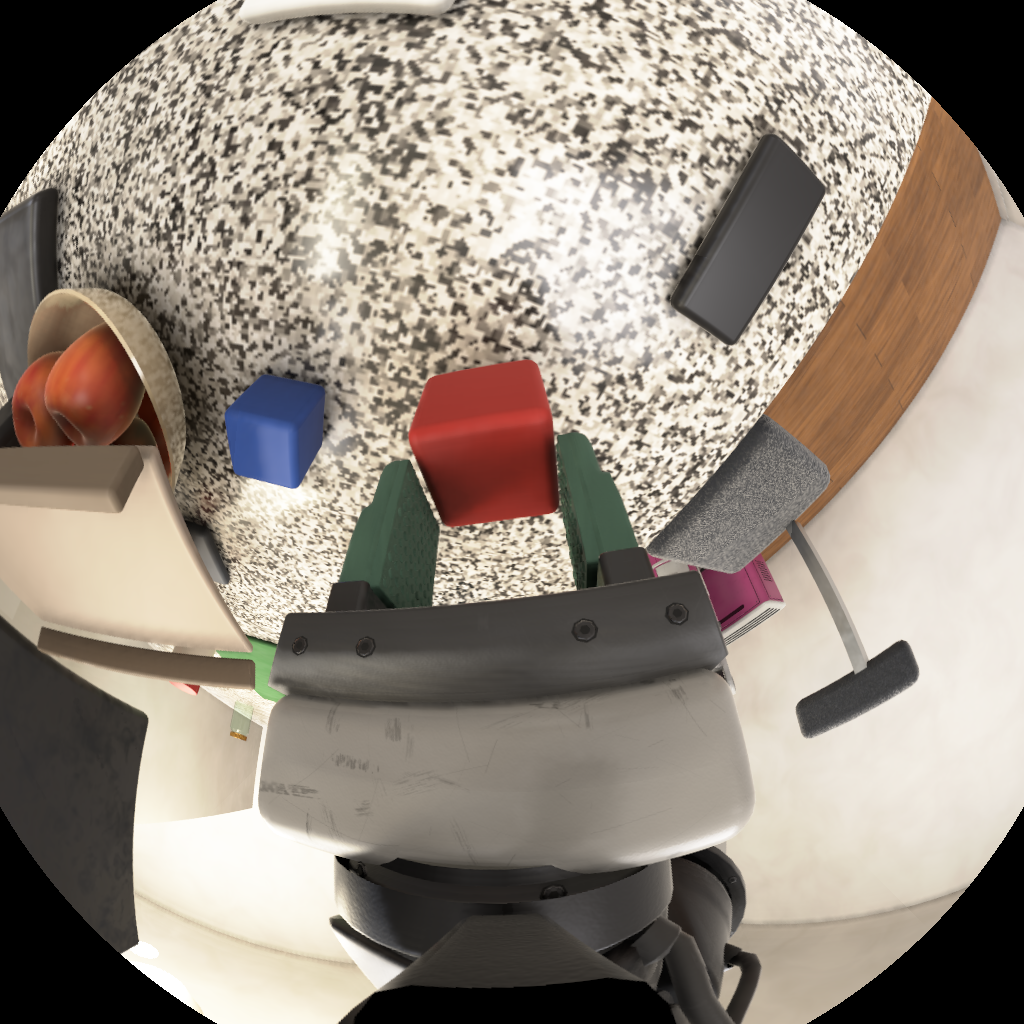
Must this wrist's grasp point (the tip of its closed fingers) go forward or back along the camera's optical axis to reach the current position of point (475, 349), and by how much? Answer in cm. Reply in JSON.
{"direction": "forward", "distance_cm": 4.7}

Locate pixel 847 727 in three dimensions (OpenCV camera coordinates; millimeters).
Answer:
(1933, 1241, 1114)

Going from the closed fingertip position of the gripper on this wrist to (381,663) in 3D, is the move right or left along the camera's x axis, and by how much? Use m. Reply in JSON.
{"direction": "left", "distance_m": 0.018}

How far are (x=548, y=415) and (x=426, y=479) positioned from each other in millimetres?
50

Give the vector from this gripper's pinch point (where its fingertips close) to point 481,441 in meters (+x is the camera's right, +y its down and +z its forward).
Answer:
(-0.002, -0.014, -0.015)

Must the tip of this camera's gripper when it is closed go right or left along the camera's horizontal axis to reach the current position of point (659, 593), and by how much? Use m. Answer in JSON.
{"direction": "right", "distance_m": 0.036}

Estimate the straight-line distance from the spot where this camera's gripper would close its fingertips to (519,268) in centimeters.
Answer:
11.1

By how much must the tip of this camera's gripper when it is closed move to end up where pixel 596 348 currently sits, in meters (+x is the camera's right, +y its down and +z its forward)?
(0.054, -0.081, 0.048)

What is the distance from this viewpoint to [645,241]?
5.24 inches

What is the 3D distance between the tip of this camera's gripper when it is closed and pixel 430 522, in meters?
0.027

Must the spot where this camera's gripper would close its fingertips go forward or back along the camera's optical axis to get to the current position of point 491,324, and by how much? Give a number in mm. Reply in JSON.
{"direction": "forward", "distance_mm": 37}

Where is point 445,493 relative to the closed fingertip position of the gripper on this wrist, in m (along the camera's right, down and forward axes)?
(-0.017, 0.003, 0.001)

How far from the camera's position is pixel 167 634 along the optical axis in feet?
0.589

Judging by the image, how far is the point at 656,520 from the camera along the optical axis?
0.935ft

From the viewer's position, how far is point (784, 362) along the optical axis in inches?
6.93

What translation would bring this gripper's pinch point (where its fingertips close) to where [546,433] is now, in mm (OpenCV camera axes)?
(19, -16, -16)

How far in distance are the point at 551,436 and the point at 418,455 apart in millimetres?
46

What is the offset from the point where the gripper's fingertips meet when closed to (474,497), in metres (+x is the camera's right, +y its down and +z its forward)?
(-0.007, 0.004, 0.003)

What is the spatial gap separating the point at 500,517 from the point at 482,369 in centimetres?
6.2

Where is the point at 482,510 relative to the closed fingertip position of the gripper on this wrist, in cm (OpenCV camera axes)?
(-0.4, 0.9, 0.8)
